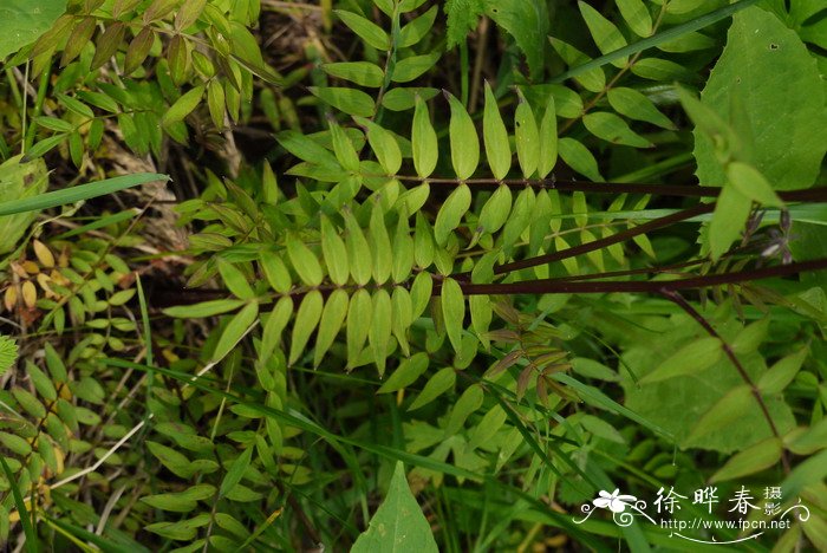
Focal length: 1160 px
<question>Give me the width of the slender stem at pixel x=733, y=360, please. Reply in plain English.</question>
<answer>Looks like 0.2 cm.</answer>
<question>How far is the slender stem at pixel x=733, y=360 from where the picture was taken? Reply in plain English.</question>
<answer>The slender stem at pixel x=733, y=360 sits about 31.6 cm away.</answer>
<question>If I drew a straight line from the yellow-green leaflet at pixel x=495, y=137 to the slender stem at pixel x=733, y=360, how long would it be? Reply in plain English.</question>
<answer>They're about 9.9 cm apart.</answer>
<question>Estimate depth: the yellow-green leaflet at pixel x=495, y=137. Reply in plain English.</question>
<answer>35.7 cm or so.</answer>
